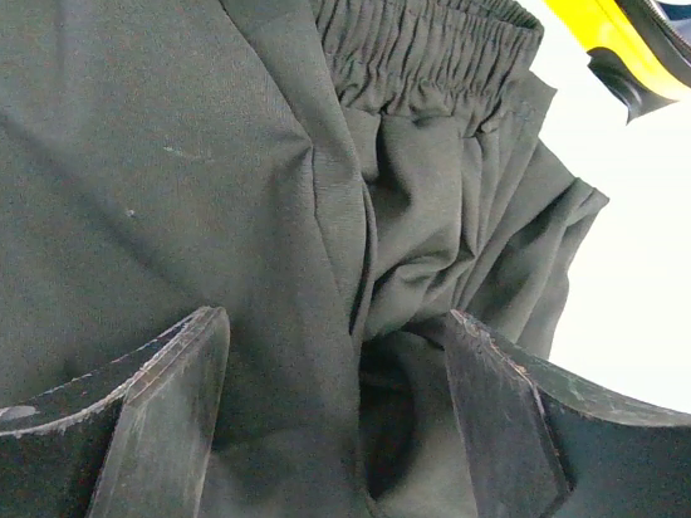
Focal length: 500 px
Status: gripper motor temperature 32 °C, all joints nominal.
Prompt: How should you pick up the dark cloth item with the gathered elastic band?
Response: Pinch a fold of the fabric firmly between your fingers and lift slowly so it doesn't slip or snag.

Prompt: Depth estimate for pixel <420, 480>, please.
Response: 15.5 centimeters

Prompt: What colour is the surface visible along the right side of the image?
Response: The surface on the right is white.

Prompt: Range to the spot at <196, 143>?
Response: 13.8 centimeters

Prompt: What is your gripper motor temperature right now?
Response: It's 32 °C.

Prompt: So how far away from us is pixel <473, 332> in this picture?
Response: 12.0 centimeters

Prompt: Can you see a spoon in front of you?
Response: No, there isn't one.

Prompt: What's the range from the camera to pixel <476, 353>?
Response: 11.4 centimeters

